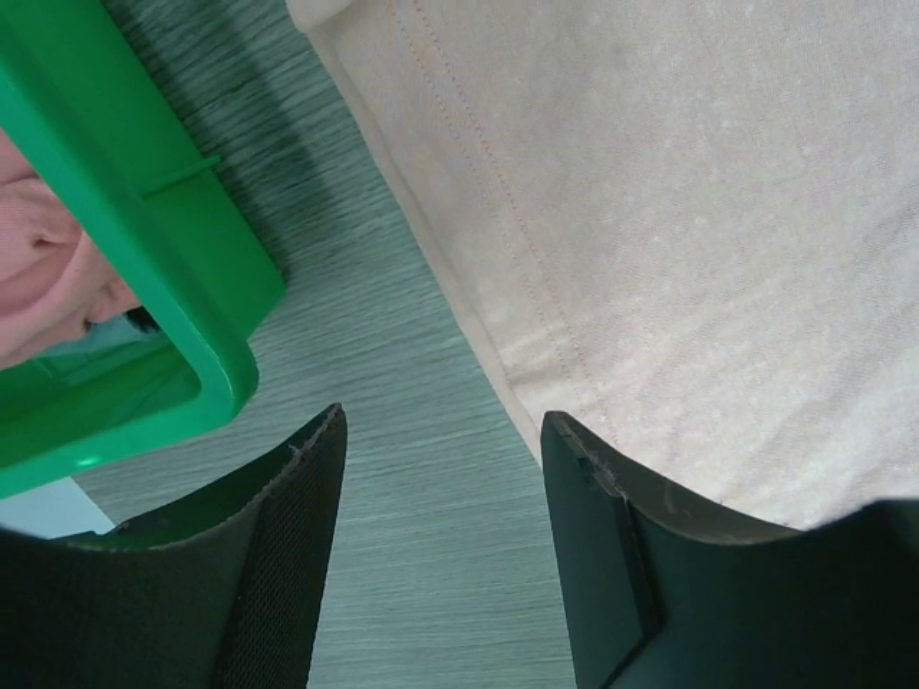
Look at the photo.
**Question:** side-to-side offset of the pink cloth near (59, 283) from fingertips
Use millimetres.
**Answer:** I need to move sideways to line up with the pink cloth near (59, 283), and the move is 118 mm left.

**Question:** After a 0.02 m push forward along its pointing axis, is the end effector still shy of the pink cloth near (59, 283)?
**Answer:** yes

